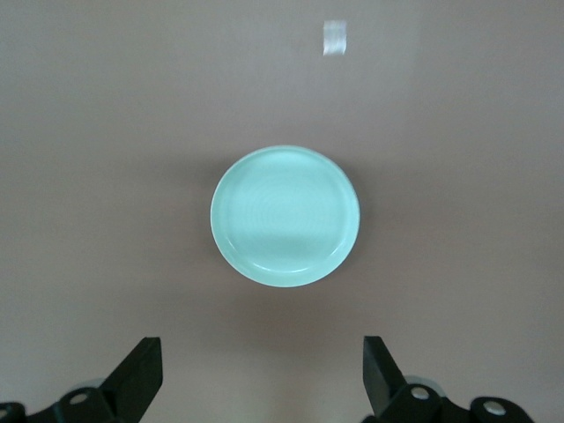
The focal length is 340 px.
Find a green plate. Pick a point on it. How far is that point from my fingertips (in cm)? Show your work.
Where the fingertips would meet: pixel (263, 344), depth: about 16.4 cm
Green plate: pixel (285, 213), depth: about 43.9 cm
Ahead = object depth - fingertip depth = 43.9 - 16.4 = 27.5 cm
Right of the fingertips: about 1.1 cm
Down from the fingertips: about -6.4 cm
Total distance = sqrt(ahead^2 + right^2 + down^2) = sqrt(27.5^2 + 1.1^2 + (-6.4)^2) = 28.3 cm
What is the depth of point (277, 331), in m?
0.503
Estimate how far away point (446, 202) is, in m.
0.431
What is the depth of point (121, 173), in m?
0.428
